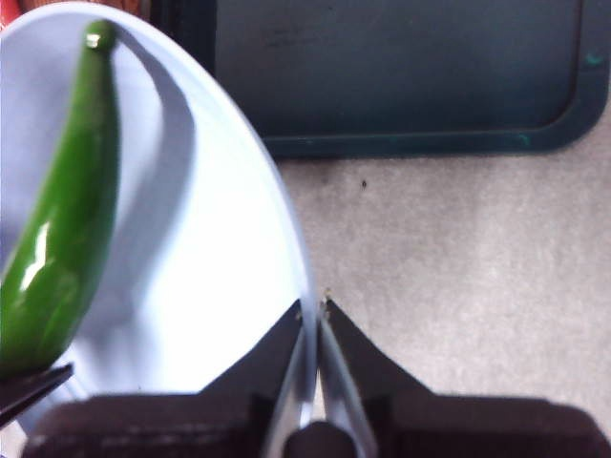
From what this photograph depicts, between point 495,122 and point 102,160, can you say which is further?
point 495,122

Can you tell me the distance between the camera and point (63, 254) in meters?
0.140

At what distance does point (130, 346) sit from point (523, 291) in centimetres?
17.5

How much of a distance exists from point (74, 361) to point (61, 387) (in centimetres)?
1.5

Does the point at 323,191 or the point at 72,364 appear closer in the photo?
the point at 72,364

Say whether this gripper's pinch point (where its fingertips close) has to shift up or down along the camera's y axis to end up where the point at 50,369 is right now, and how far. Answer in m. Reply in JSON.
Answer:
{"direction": "down", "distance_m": 0.024}

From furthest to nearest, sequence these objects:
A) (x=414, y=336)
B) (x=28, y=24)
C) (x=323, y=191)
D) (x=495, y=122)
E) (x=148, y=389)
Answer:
(x=323, y=191), (x=414, y=336), (x=495, y=122), (x=148, y=389), (x=28, y=24)

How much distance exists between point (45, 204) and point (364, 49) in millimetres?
173

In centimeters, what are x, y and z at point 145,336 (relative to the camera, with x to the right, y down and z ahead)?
(-6.5, 4.3, 16.9)

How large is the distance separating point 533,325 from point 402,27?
162mm

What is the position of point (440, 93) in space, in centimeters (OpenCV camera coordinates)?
(6.4, -6.7, 21.6)

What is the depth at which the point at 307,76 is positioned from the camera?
0.249 meters

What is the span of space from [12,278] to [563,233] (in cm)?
21.8

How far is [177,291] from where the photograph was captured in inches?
6.27

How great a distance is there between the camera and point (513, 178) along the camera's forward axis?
0.204 m

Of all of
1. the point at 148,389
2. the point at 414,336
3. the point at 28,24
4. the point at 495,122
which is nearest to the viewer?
the point at 28,24

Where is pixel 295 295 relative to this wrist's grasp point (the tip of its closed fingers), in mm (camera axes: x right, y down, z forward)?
(-6, -9, 6)

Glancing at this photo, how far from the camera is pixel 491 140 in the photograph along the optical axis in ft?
0.668

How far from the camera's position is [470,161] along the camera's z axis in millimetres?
213

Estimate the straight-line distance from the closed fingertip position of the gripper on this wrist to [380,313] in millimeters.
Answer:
117

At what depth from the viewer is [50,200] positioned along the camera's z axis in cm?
13.8

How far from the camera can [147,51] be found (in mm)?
133

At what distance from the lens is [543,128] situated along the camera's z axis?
194 mm

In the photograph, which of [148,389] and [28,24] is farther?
[148,389]

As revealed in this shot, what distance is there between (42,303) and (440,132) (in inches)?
7.23

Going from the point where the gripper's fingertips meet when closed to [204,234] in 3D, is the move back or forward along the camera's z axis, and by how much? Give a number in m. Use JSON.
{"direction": "forward", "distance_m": 0.025}

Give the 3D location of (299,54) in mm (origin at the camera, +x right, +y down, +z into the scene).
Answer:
(-8, -101, 252)
